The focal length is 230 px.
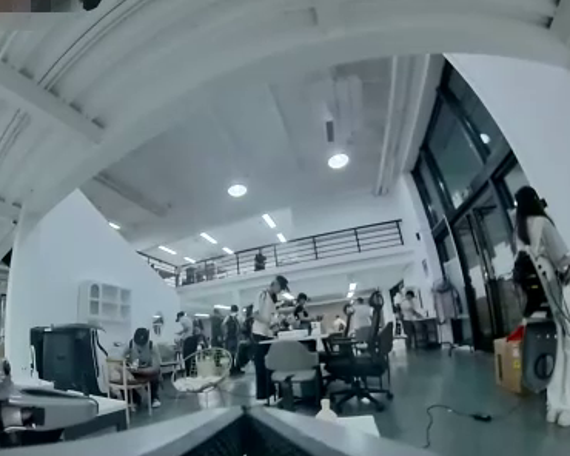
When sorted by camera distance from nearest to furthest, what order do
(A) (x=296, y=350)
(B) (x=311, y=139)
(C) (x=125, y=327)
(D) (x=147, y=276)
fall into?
(A) (x=296, y=350)
(C) (x=125, y=327)
(D) (x=147, y=276)
(B) (x=311, y=139)

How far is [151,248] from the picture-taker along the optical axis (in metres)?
7.966

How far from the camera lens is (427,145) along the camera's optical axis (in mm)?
5178

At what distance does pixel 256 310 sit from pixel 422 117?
5023mm

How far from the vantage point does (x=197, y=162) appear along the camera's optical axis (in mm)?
6136

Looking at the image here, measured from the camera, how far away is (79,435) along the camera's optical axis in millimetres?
536

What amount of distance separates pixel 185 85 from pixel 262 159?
514.1 centimetres

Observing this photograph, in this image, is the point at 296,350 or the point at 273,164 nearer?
the point at 296,350

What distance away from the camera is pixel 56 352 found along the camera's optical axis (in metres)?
1.444

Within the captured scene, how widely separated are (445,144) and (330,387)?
16.175 feet

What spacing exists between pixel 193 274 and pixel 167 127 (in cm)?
549.9

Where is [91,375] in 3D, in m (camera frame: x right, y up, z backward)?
(-2.028, -1.437, -1.585)

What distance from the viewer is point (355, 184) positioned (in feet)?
24.925

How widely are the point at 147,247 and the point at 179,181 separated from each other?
11.229ft

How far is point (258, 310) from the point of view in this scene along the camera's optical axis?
2.688 meters

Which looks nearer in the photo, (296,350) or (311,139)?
(296,350)

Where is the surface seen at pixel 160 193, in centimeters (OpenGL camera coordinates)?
(-377.0, 122.4, -673.7)

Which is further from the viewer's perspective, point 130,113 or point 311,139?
point 311,139

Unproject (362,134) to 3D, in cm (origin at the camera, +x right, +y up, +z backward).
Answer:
(199.3, 242.7, -604.1)

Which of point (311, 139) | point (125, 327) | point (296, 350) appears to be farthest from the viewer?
point (311, 139)

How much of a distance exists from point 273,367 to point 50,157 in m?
2.929

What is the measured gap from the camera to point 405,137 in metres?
5.254

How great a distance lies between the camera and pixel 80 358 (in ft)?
5.107
